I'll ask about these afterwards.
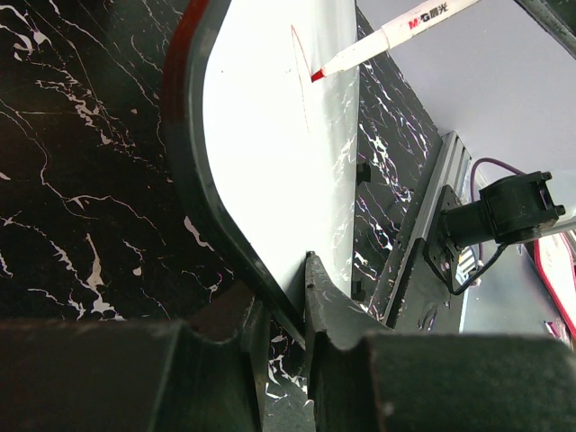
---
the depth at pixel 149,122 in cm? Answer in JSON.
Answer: {"result_cm": 27.8}
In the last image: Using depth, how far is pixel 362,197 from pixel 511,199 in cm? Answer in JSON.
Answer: {"result_cm": 21.4}
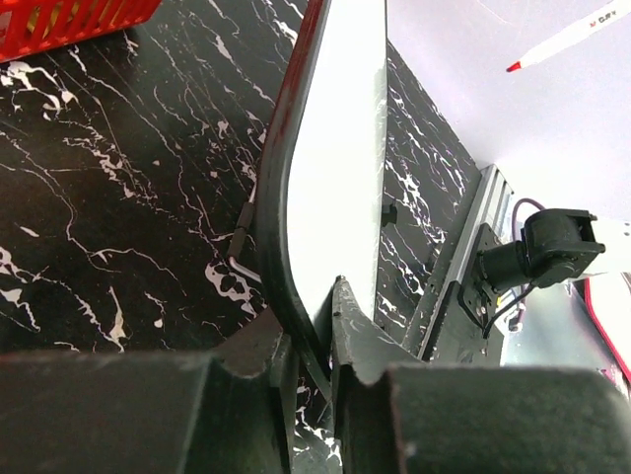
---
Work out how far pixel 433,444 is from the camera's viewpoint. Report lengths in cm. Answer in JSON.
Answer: {"result_cm": 3.3}
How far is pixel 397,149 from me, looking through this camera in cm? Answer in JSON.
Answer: {"result_cm": 55.7}
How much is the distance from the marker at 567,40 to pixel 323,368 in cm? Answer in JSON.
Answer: {"result_cm": 21.9}
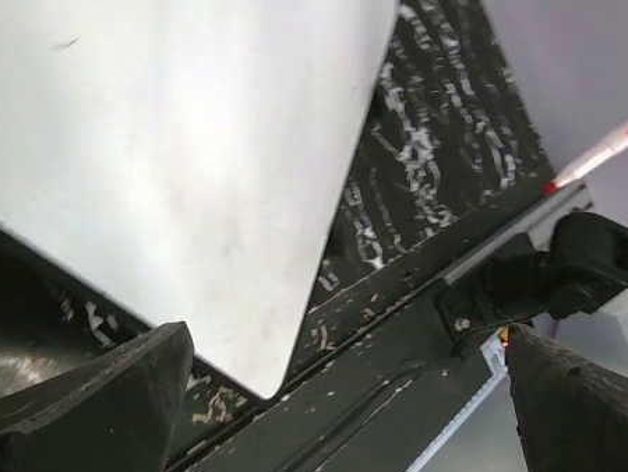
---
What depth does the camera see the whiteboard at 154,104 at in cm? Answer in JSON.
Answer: {"result_cm": 24.6}
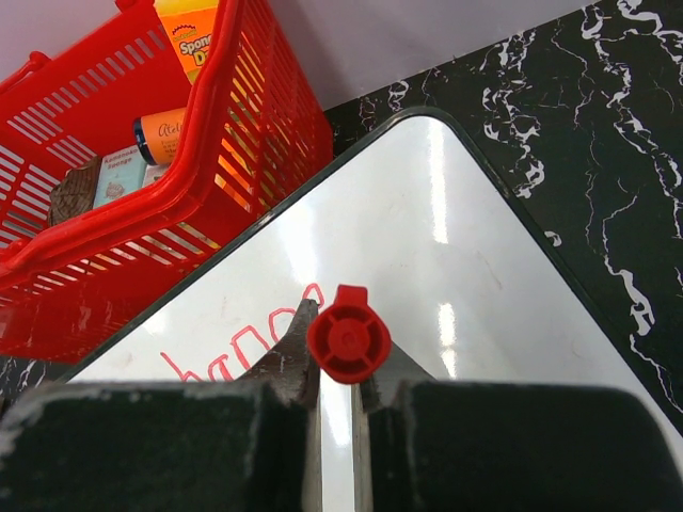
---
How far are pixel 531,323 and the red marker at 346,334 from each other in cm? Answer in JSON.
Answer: {"result_cm": 13.2}
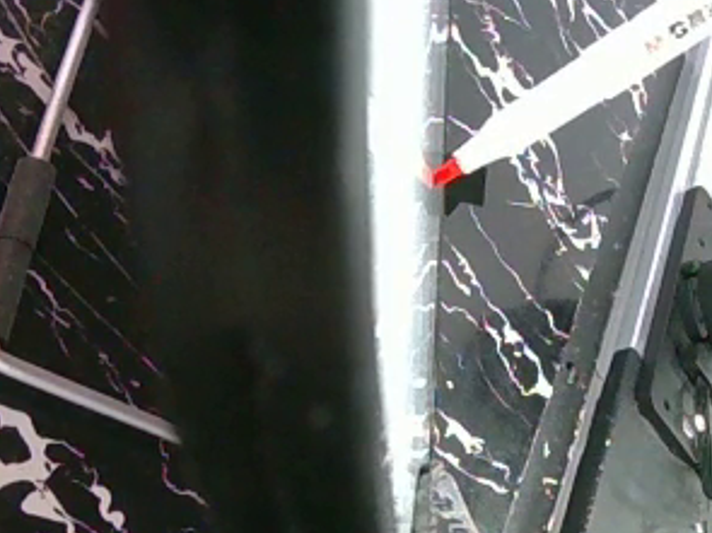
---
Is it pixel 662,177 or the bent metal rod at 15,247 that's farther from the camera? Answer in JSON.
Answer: {"result": "pixel 662,177"}
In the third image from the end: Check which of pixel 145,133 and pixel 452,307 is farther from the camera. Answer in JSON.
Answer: {"result": "pixel 452,307"}
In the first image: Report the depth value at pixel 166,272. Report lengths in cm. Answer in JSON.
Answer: {"result_cm": 24.8}
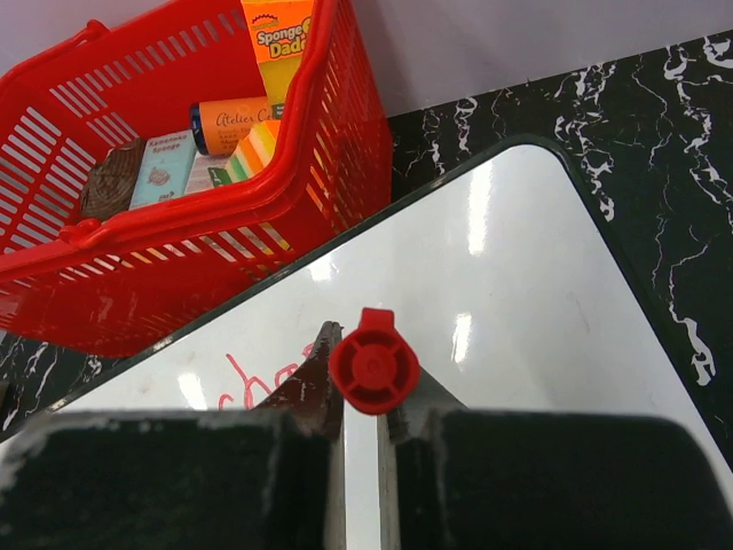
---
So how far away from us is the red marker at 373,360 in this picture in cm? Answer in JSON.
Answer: {"result_cm": 8.5}
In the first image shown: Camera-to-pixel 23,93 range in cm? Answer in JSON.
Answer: {"result_cm": 22.4}
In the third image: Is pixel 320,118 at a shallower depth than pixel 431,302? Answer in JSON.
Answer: {"result": true}
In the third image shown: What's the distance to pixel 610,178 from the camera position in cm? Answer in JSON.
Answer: {"result_cm": 76.4}
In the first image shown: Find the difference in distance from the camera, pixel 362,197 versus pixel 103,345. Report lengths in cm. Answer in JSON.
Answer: {"result_cm": 41.0}
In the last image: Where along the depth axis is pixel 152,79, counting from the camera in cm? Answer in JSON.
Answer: {"result_cm": 51.7}
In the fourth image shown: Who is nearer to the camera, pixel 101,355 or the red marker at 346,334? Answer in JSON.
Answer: {"result": "red marker at 346,334"}
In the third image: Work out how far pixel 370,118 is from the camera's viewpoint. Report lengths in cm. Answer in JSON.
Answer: {"result_cm": 53.6}
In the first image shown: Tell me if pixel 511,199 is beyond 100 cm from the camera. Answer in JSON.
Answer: {"result": false}
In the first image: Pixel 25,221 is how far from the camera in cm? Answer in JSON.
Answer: {"result_cm": 20.2}
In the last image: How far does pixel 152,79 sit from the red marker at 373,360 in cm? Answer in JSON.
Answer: {"result_cm": 55.9}
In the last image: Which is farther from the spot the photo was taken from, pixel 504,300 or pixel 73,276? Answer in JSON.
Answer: {"result": "pixel 73,276"}
